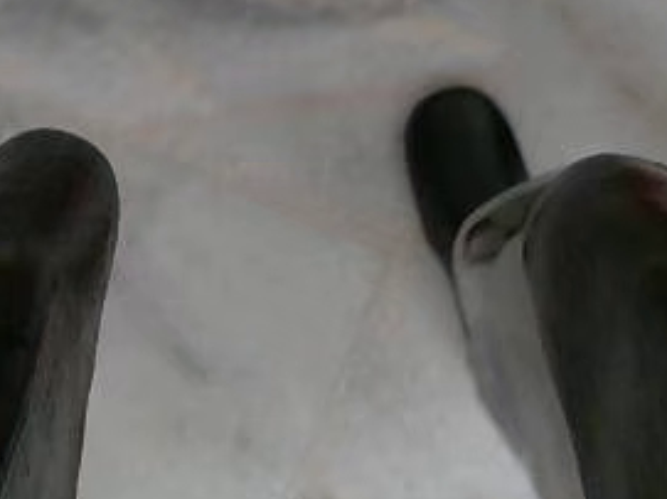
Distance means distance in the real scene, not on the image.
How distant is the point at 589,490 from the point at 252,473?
60.4cm

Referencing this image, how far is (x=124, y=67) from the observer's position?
0.621 metres

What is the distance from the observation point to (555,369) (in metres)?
0.103

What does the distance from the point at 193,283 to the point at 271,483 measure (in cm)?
14.6

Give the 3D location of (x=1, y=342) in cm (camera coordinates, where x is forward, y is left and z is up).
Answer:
(6.6, 2.2, -0.6)

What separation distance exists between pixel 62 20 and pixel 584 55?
0.329 m

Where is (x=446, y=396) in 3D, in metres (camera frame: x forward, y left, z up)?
(0.672, -0.072, -0.096)

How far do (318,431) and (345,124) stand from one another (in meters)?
0.205

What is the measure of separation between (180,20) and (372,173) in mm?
155

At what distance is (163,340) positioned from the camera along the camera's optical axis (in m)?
0.660

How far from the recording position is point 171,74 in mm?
622

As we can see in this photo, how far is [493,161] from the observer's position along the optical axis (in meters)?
0.618

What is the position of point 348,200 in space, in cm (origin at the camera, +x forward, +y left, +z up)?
(64.2, -0.8, 3.2)

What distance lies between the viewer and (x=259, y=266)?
650mm

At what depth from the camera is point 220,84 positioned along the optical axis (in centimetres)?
62.4

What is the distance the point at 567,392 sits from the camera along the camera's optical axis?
0.327 ft

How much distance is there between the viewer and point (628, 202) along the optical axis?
9.1 centimetres

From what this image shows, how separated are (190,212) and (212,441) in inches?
6.12
